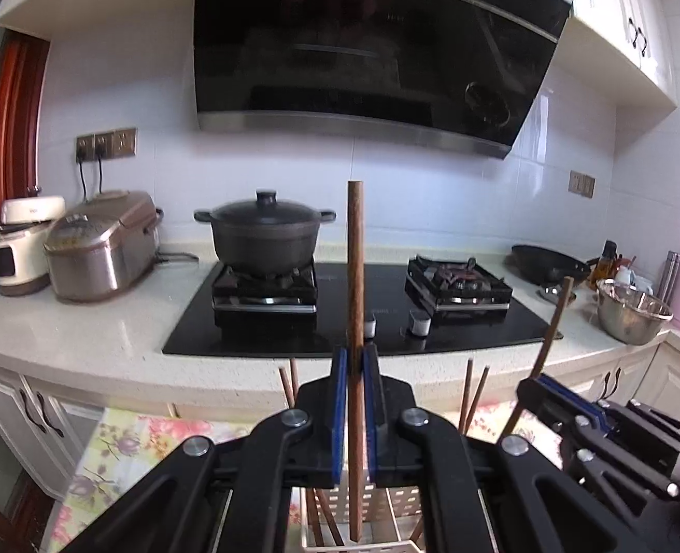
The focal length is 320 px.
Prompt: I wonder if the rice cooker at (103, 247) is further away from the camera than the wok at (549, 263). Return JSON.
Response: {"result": false}

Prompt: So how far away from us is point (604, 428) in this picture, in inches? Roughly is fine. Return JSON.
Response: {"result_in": 4}

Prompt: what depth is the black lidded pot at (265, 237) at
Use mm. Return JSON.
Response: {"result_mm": 572}

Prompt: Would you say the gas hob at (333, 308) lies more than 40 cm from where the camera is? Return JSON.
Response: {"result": true}

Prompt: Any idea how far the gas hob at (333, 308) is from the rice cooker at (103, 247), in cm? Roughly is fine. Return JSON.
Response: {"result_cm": 52}

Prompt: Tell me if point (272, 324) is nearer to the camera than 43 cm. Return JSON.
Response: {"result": false}

